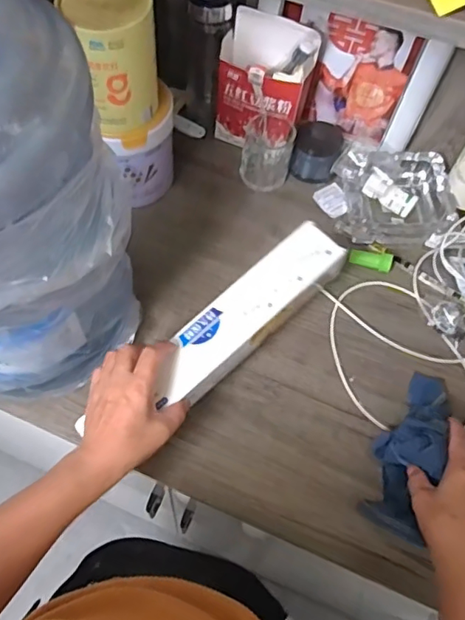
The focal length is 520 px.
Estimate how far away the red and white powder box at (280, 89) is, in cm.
72.8
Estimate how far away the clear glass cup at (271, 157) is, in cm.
75.0
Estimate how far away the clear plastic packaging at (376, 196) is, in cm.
73.7
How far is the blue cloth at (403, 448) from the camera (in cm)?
56.5
